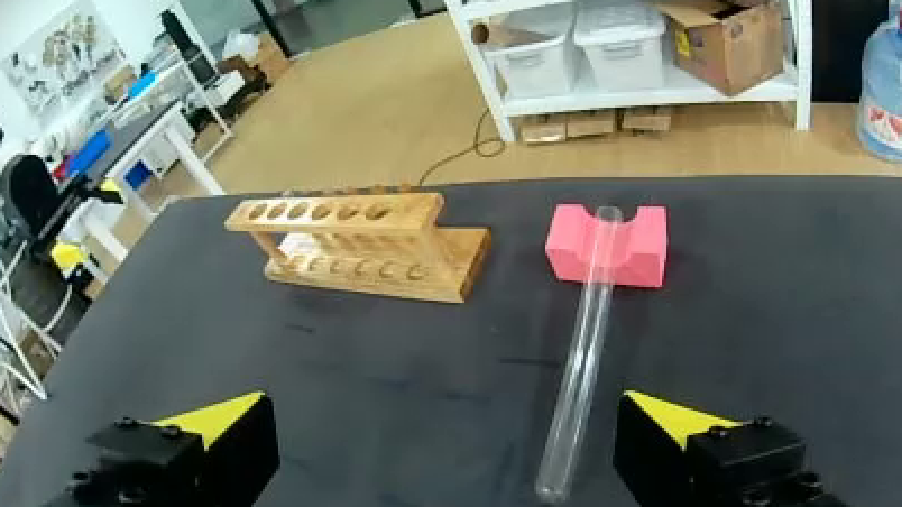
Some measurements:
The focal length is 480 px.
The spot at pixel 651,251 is 3.6 cm above the table.
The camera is 27.7 cm above the table.
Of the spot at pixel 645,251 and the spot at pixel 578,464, the spot at pixel 645,251 is higher.
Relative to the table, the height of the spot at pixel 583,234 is 3.0 cm.
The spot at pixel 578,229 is 3.3 cm above the table.
